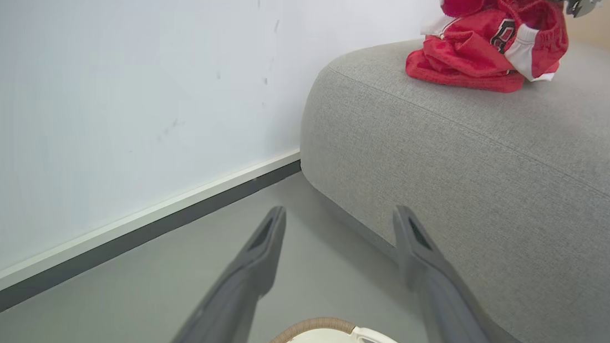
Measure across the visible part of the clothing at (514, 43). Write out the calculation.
Actual size ≈ 15.4 cm
Endpoints: (424, 43), (568, 43)
Size in pixels = 568 − 424 = 144 px
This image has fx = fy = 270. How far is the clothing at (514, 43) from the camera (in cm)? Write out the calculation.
Depth = focal length × actual size ÷ size in pixels = 270 × 15.4 ÷ 144 = 28.9 cm
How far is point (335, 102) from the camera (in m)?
0.42
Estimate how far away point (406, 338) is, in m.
0.45
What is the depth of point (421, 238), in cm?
9.7
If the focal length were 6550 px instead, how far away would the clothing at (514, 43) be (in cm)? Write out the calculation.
Depth = focal length × actual size ÷ size in pixels = 6550 × 15.4 ÷ 144 = 700.5 cm
